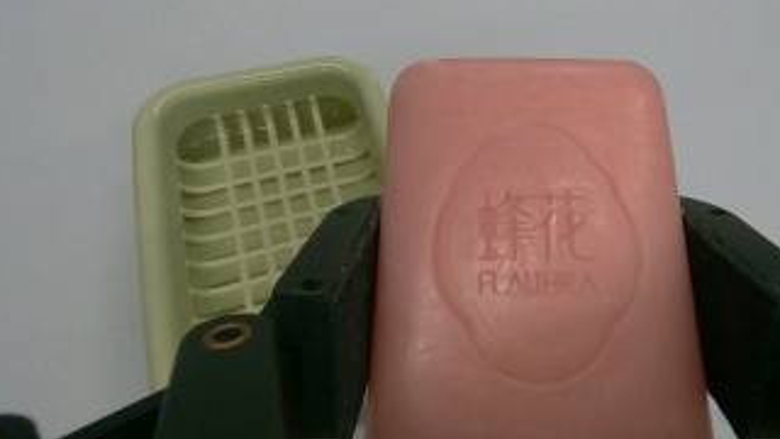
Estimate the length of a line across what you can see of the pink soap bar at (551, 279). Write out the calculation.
Physical size ≈ 4.4 cm
Endpoints: (379, 279), (688, 279)
Size in pixels = 688 − 379 = 309 px
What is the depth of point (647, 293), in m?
0.072
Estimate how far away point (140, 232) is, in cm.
15.8
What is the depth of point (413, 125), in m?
0.080
